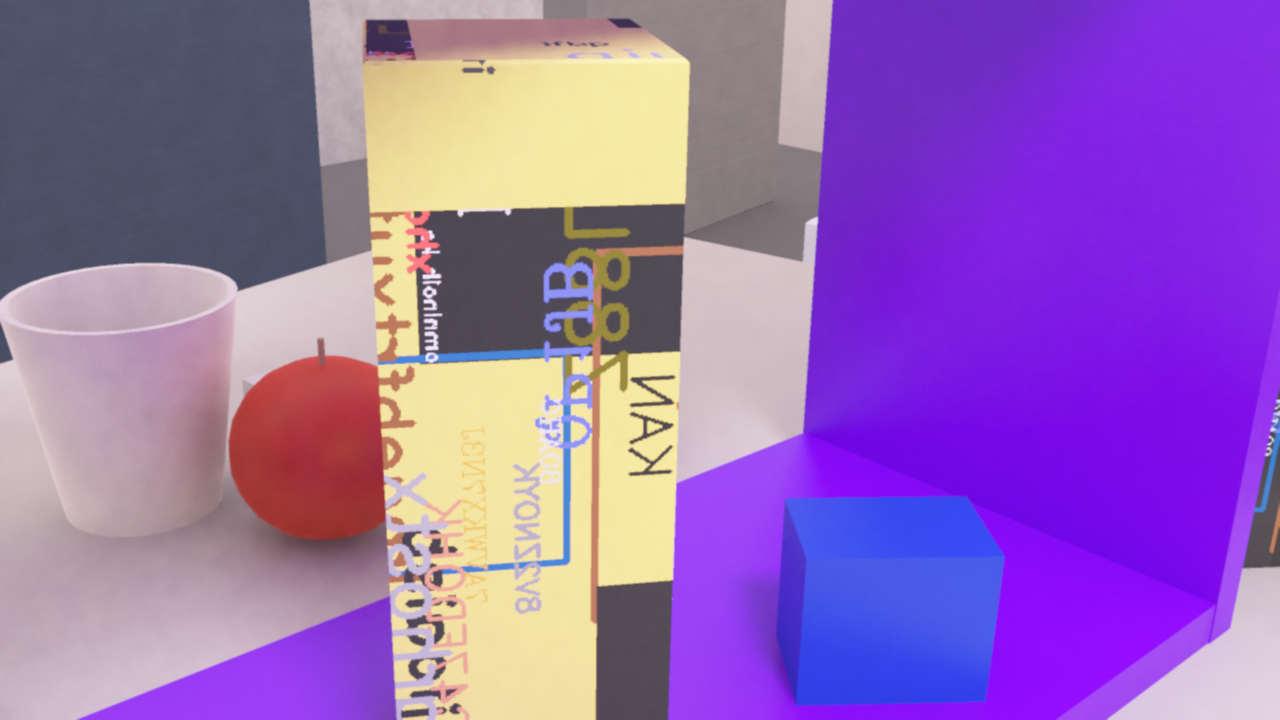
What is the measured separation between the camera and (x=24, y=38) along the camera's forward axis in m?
2.04

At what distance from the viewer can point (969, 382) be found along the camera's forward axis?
50.6 cm

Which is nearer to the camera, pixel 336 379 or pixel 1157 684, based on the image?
pixel 1157 684

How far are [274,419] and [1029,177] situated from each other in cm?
27.5

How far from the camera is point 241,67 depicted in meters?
2.38

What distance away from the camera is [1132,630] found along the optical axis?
1.431ft

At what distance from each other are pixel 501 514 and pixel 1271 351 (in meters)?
0.26

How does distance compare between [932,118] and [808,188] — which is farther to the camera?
[808,188]

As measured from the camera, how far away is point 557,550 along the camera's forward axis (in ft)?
1.02

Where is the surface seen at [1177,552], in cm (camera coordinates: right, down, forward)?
(18.0, 6.4, 45.8)

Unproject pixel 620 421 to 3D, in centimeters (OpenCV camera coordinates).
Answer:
(-0.4, 1.4, 30.3)

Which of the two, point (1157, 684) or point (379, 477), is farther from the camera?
point (379, 477)

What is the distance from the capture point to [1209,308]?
43.0cm

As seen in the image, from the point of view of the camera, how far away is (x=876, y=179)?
1.694ft

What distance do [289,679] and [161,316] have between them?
20.4cm

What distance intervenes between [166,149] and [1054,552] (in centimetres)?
208.2

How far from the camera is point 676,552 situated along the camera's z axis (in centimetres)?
47.8
